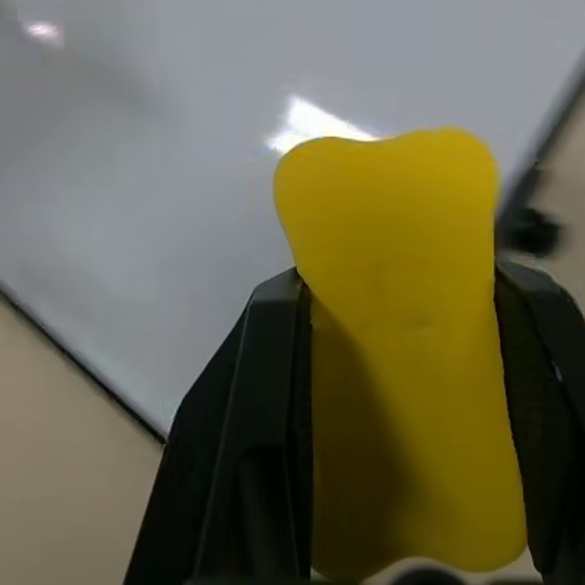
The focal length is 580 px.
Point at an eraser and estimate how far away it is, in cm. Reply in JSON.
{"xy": [394, 306], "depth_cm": 8.7}
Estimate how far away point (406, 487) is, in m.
0.084
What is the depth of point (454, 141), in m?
0.095
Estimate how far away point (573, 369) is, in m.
0.067
